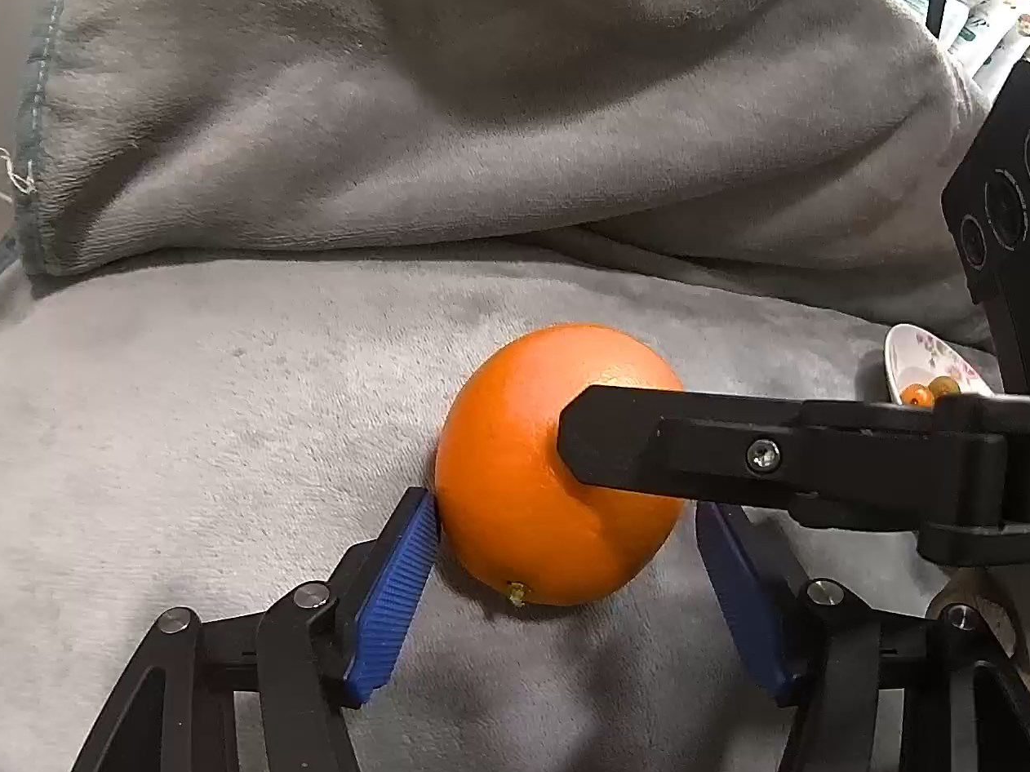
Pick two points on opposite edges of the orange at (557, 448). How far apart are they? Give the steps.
Physical size ≈ 6.6 cm
Edges: (557, 326), (559, 604)
Size in the image = √((559 - 557)² + (604 - 326)²) = 278 px
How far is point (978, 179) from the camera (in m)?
0.108
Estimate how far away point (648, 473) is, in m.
0.087
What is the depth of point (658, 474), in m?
0.086
